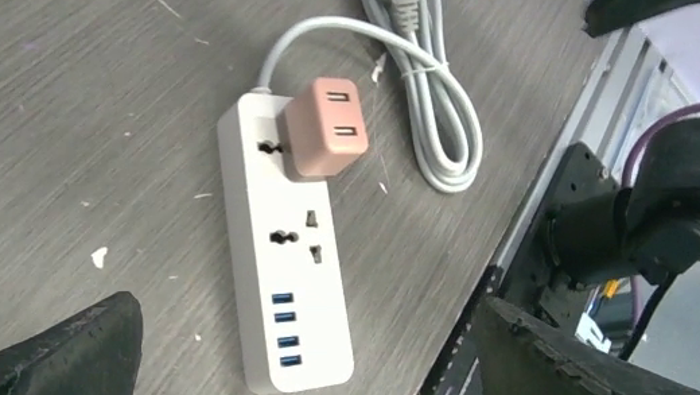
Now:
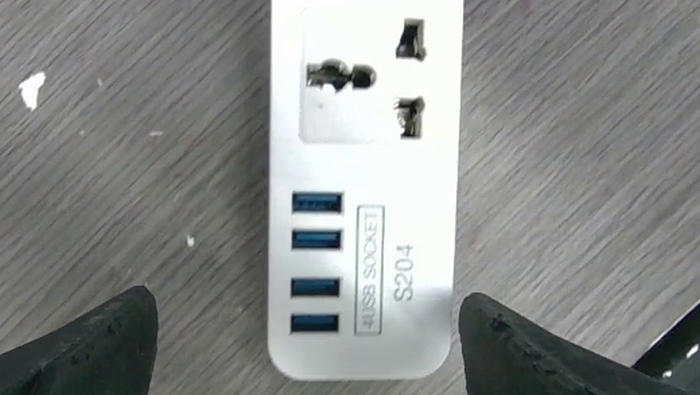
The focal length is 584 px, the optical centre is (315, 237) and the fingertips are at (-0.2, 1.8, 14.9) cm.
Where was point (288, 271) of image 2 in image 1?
[275, 334]
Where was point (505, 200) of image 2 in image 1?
[353, 295]
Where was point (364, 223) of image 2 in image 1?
[304, 307]
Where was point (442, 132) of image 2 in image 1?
[331, 260]
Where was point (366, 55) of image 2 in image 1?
[293, 227]
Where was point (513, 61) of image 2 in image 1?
[343, 227]
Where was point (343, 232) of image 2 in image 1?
[296, 312]
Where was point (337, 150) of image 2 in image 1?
[287, 271]
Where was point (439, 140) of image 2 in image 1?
[330, 264]
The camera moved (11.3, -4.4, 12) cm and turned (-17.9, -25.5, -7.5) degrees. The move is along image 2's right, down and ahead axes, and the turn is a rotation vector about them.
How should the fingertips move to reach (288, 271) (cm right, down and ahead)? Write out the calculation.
Same point in image 1: (275, 334)
Lens distortion: small
Without the rotation = (275, 334) rotated by (17.9, 25.5, 7.5) degrees = (546, 160)
Disparity in x = 546 − 288 = 258 px
Pixels from centre = 546 − 315 = 231 px
Depth = (focal length × move right − pixels from centre × move ahead) ÷ disparity = (584 × 11.3 − 231 × 12) ÷ 258 = (6599.2 − 2772) ÷ 258 = 3827.2 ÷ 258 = 14.8 cm
Right of the camera = (x − centre x) × depth ÷ focal length = (288 − 315) × 14.8 ÷ 584 = -0.7 cm
Down from the camera = (y − centre y) × depth ÷ focal length = (271 − 237) × 14.8 ÷ 584 = 0.9 cm
Offset = (right, down, depth) − fingertips = (-0.7, 0.9, 14.8) − (-0.2, 1.8, 14.9) = (-0.5, -0.9, -0.1) cm
Between the fingers? maybe
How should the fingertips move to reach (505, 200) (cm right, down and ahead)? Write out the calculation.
Same point in image 1: (353, 295)
Lens distortion: small
Without the rotation = (353, 295) rotated by (17.9, 25.5, 7.5) degrees = (650, 127)
Disparity in x = 650 − 505 = 145 px
Pixels from centre = 650 − 315 = 335 px
Depth = (focal length × move right − pixels from centre × move ahead) ÷ disparity = (584 × 11.3 − 335 × 12) ÷ 145 = (6599.2 − 4020) ÷ 145 = 2579.2 ÷ 145 = 17.8 cm
Right of the camera = (x − centre x) × depth ÷ focal length = (505 − 315) × 17.8 ÷ 584 = 5.8 cm
Down from the camera = (y − centre y) × depth ÷ focal length = (200 − 237) × 17.8 ÷ 584 = -1.1 cm
Offset = (right, down, depth) − fingertips = (5.8, -1.1, 17.8) − (-0.2, 1.8, 14.9) = (6.0, -2.9, 2.9) cm
Between the fingers? no
